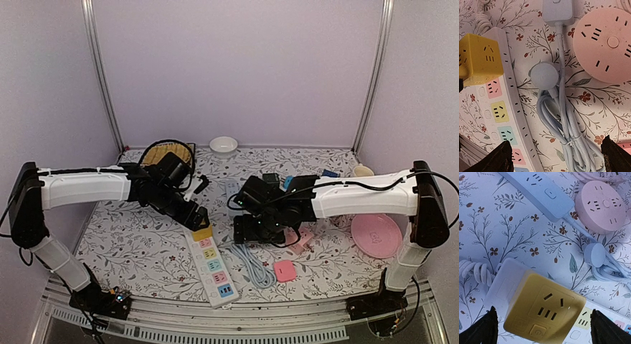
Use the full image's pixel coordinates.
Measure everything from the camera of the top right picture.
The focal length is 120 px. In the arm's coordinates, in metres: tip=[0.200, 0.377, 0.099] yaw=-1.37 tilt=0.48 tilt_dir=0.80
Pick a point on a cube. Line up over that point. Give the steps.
Cube: pixel (474, 59)
Spot straight below the gripper: (571, 121)
Gap right in the image ≈ -0.103 m
Gap up in the image ≈ 0.085 m
Image right, in the arm's axes = (cos(yaw), sin(yaw)) = (cos(-1.37), sin(-1.37)) = (0.199, -0.980)
Image up, in the arm's axes = (-sin(yaw), cos(yaw)) = (0.980, 0.199)
Move = gap right × image right + gap up × image up = -0.103 × (0.199, -0.980) + 0.085 × (0.980, 0.199) = (0.063, 0.118) m
New position = tip + move = (0.200, 0.377) + (0.063, 0.118) = (0.263, 0.495) m
Length of the move = √(0.063² + 0.118²) = 0.134 m
Lined up already (within 0.02 m)? 0.134 ≥ 0.02, so no
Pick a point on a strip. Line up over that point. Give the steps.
Strip: pixel (513, 107)
Spot straight below the gripper: (571, 121)
Gap right in the image ≈ -0.085 m
Gap up in the image ≈ 0.016 m
Image right, in the arm's axes = (cos(yaw), sin(yaw)) = (cos(-1.37), sin(-1.37)) = (0.199, -0.980)
Image up, in the arm's axes = (-sin(yaw), cos(yaw)) = (0.980, 0.199)
Move = gap right × image right + gap up × image up = -0.085 × (0.199, -0.980) + 0.016 × (0.980, 0.199) = (-0.001, 0.086) m
New position = tip + move = (0.200, 0.377) + (-0.001, 0.086) = (0.199, 0.463) m
Length of the move = √((-0.001)² + 0.086²) = 0.086 m
Lined up already (within 0.02 m)? 0.086 ≥ 0.02, so no
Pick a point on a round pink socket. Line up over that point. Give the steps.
Round pink socket: pixel (612, 44)
Spot straight below the gripper: (571, 121)
Gap right in the image ≈ 0.054 m
Gap up in the image ≈ 0.098 m
Image right, in the arm's axes = (cos(yaw), sin(yaw)) = (cos(-1.37), sin(-1.37)) = (0.199, -0.980)
Image up, in the arm's axes = (-sin(yaw), cos(yaw)) = (0.980, 0.199)
Move = gap right × image right + gap up × image up = 0.054 × (0.199, -0.980) + 0.098 × (0.980, 0.199) = (0.107, -0.033) m
New position = tip + move = (0.200, 0.377) + (0.107, -0.033) = (0.307, 0.344) m
Length of the move = √(0.107² + (-0.033)²) = 0.112 m
Lined up already (within 0.02 m)? 0.112 ≥ 0.02, so no
